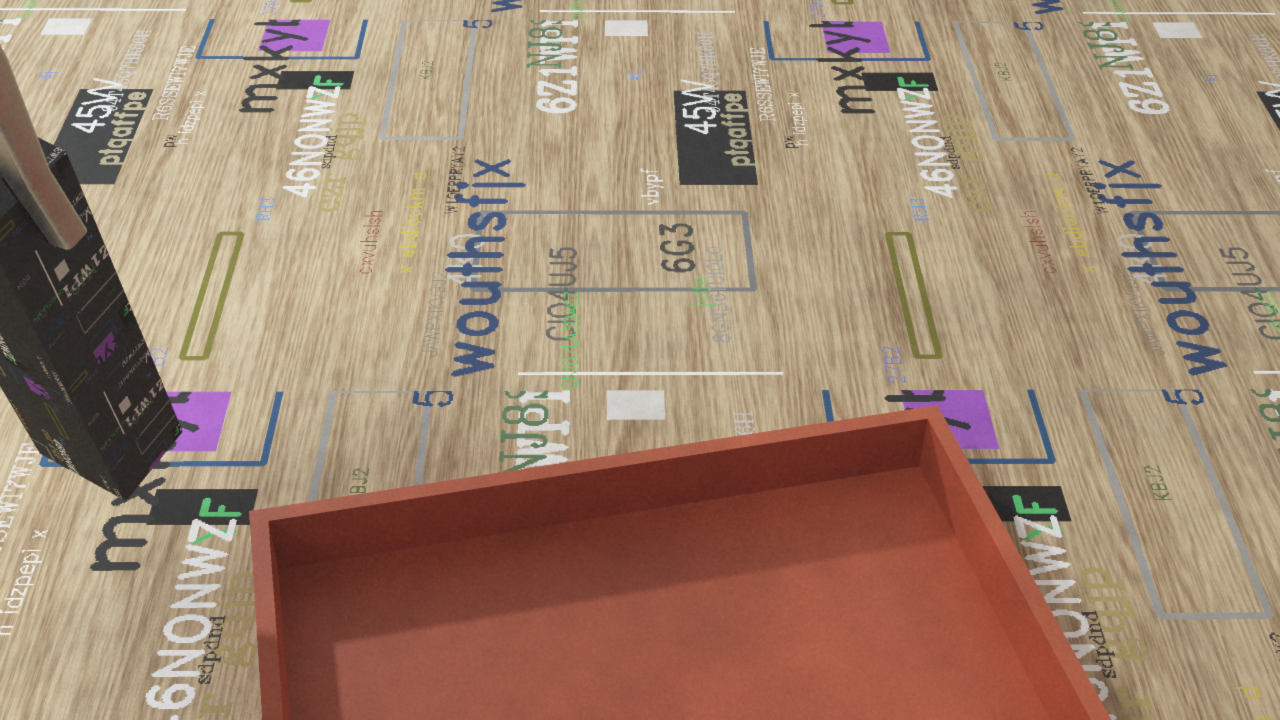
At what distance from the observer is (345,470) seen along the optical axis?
2.410ft

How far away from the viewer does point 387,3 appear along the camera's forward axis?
107.5 cm

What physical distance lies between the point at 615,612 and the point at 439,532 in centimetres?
8.8

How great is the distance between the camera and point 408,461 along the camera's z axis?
2.427ft

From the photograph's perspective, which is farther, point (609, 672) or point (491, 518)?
point (491, 518)

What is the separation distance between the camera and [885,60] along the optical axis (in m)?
1.027

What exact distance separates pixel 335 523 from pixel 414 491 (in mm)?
36

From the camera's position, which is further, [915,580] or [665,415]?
[665,415]

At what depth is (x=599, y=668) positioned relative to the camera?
2.119ft

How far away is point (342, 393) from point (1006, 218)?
15.33 inches

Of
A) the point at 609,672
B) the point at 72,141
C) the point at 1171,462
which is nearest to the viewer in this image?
the point at 609,672

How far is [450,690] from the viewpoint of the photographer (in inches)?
25.05

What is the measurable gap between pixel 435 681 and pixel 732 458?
0.166 m

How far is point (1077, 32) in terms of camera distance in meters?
1.059

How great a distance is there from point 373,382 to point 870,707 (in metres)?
0.300

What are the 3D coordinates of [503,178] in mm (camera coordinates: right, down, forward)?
(-80, -107, 918)

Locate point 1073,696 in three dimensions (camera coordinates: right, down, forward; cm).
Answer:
(16.8, 13.0, 60.5)

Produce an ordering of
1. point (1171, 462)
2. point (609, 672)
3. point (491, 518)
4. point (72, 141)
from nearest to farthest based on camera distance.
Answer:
point (609, 672) → point (491, 518) → point (1171, 462) → point (72, 141)

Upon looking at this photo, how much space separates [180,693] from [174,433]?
0.350 feet

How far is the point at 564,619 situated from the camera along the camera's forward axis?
2.182 feet

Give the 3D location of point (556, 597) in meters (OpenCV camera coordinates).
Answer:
(-0.036, 0.102, 0.674)

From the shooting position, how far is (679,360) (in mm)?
797
